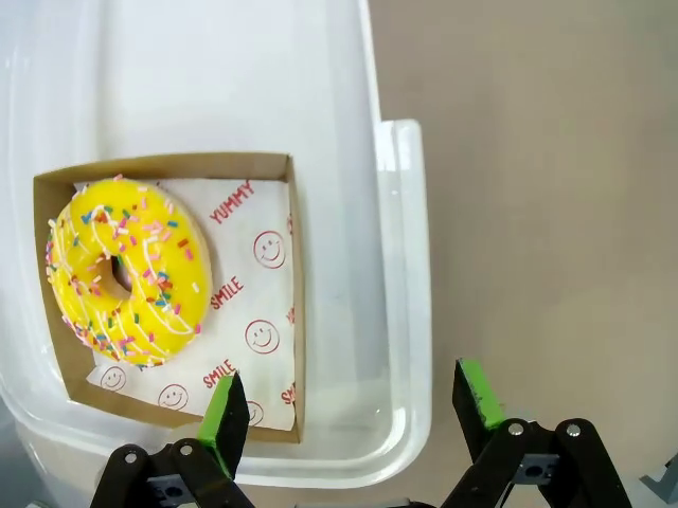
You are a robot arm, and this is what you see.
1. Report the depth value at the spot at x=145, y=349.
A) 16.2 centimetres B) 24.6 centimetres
A) 16.2 centimetres
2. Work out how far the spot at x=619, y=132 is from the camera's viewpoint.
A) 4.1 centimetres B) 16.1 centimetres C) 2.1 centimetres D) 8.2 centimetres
B) 16.1 centimetres
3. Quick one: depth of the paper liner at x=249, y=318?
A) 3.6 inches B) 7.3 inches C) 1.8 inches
B) 7.3 inches
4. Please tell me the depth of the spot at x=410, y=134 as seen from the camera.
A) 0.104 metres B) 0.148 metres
B) 0.148 metres
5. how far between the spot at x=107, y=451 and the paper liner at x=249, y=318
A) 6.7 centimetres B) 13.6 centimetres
B) 13.6 centimetres
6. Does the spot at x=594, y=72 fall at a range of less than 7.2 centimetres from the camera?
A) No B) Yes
A) No
